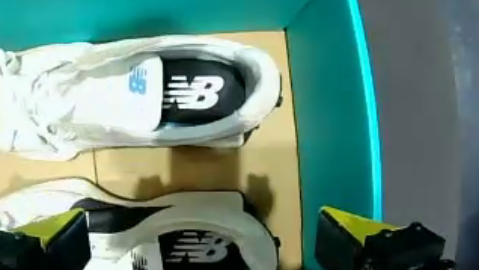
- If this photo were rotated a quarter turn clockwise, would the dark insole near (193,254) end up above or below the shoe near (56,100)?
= below
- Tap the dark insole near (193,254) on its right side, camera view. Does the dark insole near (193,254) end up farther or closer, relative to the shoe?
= closer
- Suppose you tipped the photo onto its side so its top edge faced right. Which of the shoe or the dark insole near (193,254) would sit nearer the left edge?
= the dark insole
